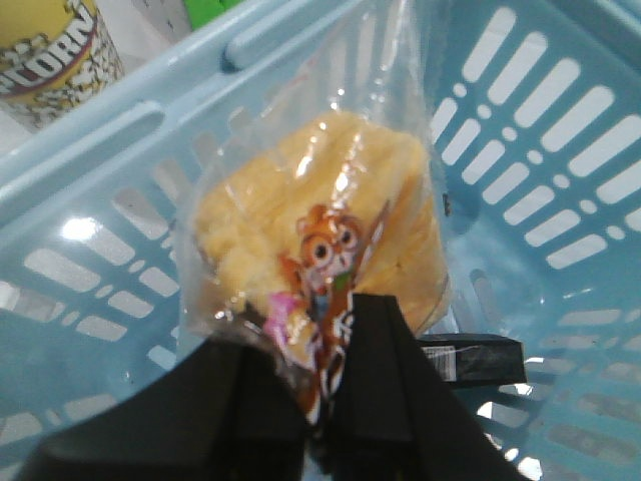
(1) What is the depth value of the surface at (434,334)? In meters, please. Round it. Digits only.
Solution: 0.32
(2) please estimate depth for the surface at (194,312)
In meters, please. Round it. Digits only.
Solution: 0.11
(3) From where this photo was taken, how far away is the surface at (528,158)? In meters, please. Round it. Digits only.
Solution: 0.28
(4) The surface at (523,95) or the surface at (346,382), which one's closer?
Solution: surface at (346,382)
(5) From the surface at (151,364), how far is the surface at (346,382)? In meters, please. Round it. Digits only.
Solution: 0.26
(6) Depth reading at the surface at (151,364)? In meters, please. Round it. Digits only.
Solution: 0.31
